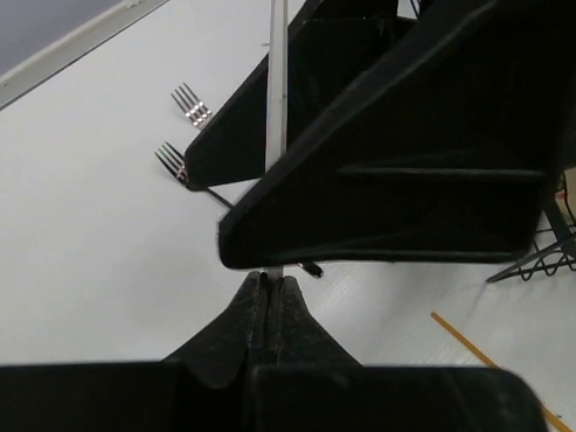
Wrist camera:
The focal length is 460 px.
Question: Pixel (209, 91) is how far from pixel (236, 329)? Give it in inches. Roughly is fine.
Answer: Just about 18 in.

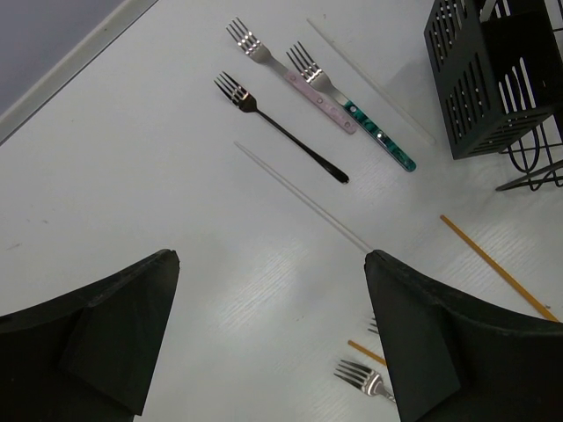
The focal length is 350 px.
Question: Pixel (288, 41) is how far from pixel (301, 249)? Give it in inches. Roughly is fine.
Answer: Just about 11 in.

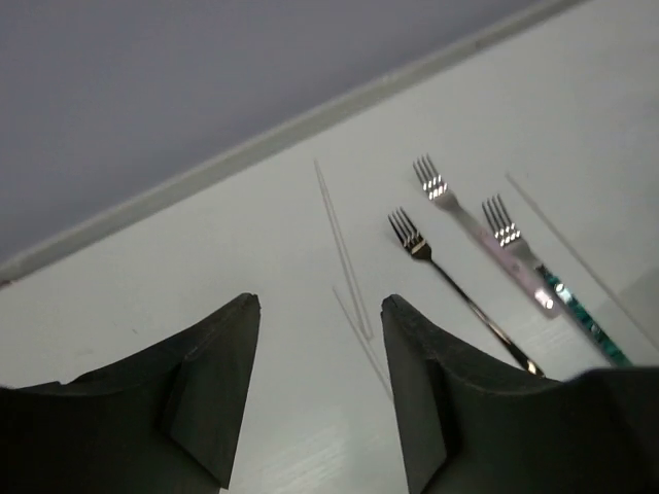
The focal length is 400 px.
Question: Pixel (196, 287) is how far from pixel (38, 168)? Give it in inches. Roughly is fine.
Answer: Just about 9 in.

